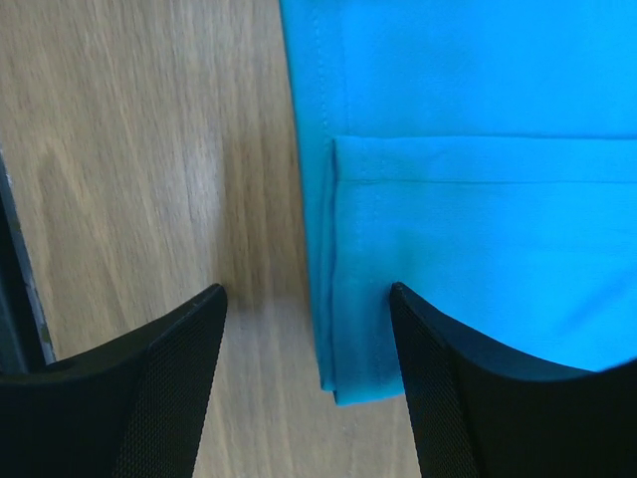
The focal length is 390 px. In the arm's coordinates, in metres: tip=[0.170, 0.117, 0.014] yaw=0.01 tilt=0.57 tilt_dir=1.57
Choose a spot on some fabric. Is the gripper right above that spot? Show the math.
Fabric: pixel (479, 82)
Where the gripper would land: (305, 288)
Error right in the image: about 0.061 m
Error up in the image: about 0.074 m
Image right, in the arm's axes = (cos(yaw), sin(yaw)) = (cos(0.01), sin(0.01)) = (1.000, 0.010)
Image up, in the arm's axes = (-sin(yaw), cos(yaw)) = (-0.010, 1.000)
Move = error right * image right + error up * image up = 0.061 * (1.000, 0.010) + 0.074 * (-0.010, 1.000) = (0.060, 0.075) m
Goal = tip + move = (0.170, 0.117) + (0.060, 0.075) = (0.230, 0.192) m
Distance to move = sqrt(0.060^2 + 0.075^2) = 0.096 m
Lined up (within 0.02 m)? 0.096 >= 0.02, so no
